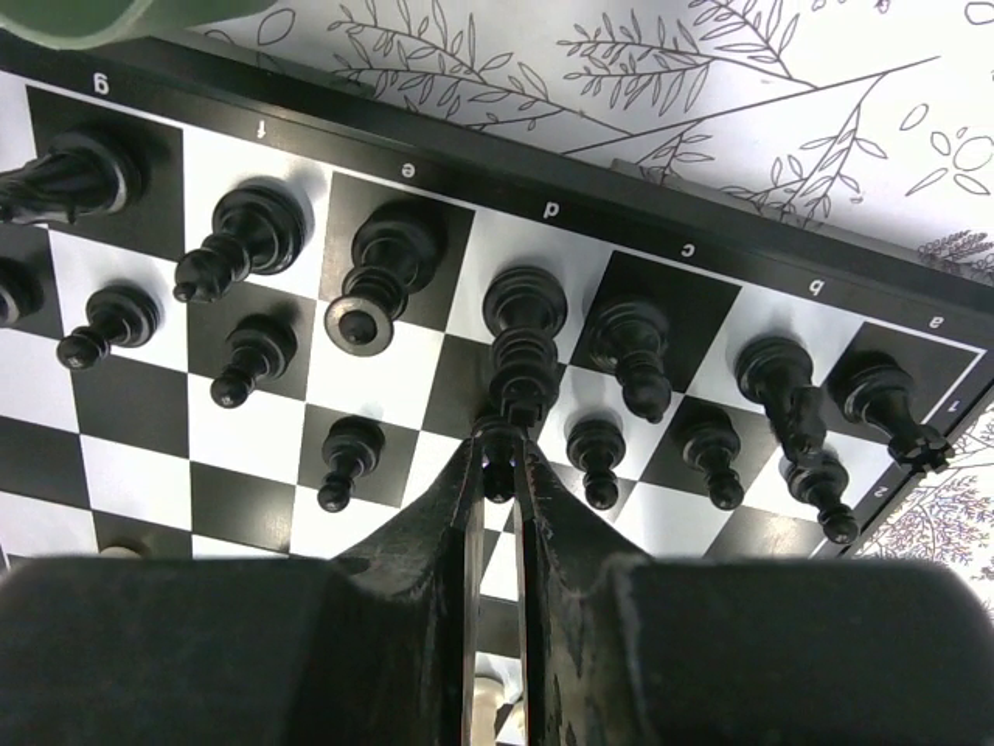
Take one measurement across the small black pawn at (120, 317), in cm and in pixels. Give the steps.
Actual size ≈ 2.3 cm
Edge pixels: (60, 343), (154, 303)
Size in the image = √((154 - 60)² + (343 - 303)²) = 102 px
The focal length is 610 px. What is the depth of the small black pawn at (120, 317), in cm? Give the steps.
Distance from the camera = focal length × actual size / size in the image = 610 × 2.3 / 102 = 13.8 cm
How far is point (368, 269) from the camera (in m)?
0.114
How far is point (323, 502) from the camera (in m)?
0.151
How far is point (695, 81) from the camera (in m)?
0.131
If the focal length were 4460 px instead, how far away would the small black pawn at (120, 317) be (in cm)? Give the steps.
Distance from the camera = focal length × actual size / size in the image = 4460 × 2.3 / 102 = 100.6 cm
